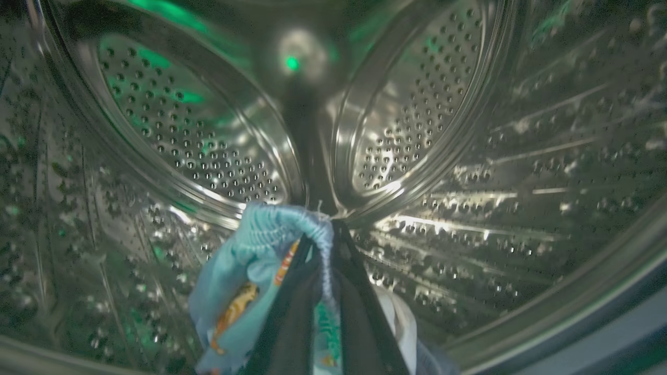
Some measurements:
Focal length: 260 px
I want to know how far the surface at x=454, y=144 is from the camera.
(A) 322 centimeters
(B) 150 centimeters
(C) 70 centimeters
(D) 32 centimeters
D

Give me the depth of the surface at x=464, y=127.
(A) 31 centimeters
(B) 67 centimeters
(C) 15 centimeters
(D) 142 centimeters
A

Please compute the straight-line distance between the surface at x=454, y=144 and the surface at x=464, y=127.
2 centimeters.

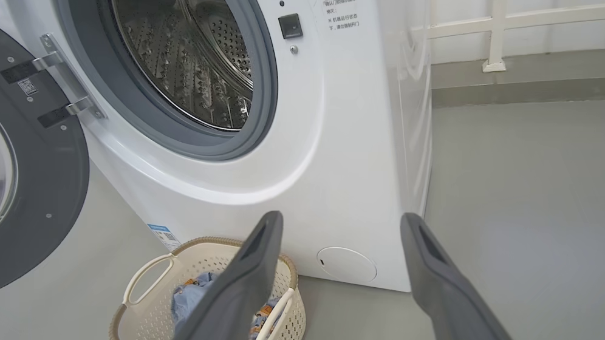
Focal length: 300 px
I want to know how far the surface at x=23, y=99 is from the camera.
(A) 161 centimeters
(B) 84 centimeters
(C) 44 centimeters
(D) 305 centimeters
C

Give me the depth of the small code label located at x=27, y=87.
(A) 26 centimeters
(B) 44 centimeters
B

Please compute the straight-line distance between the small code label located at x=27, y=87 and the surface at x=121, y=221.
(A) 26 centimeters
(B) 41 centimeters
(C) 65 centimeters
C

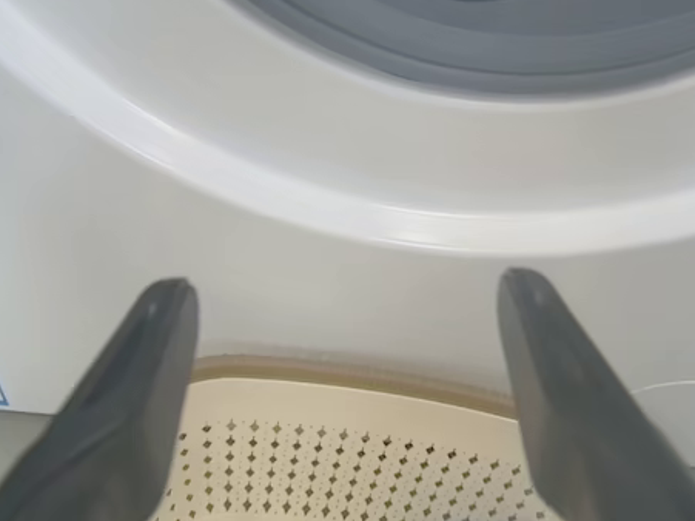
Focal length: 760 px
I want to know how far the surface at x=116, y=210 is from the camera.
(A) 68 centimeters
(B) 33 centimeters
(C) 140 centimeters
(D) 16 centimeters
B

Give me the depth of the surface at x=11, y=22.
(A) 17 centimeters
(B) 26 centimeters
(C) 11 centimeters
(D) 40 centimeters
B

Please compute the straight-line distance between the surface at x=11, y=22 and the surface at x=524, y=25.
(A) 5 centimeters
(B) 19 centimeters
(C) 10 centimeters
B

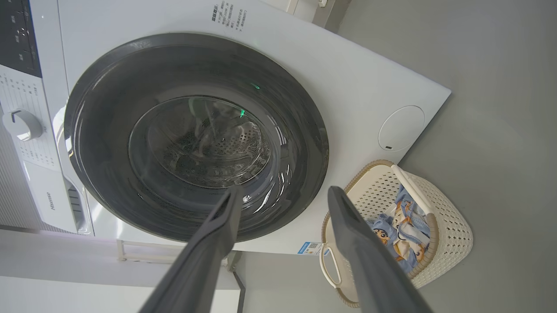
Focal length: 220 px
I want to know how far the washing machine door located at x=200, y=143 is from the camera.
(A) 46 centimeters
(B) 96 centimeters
A

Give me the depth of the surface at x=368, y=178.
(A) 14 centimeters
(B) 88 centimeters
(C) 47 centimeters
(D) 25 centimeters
C

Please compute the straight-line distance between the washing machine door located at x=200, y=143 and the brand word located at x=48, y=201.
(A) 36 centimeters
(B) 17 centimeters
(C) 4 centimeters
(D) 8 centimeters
A

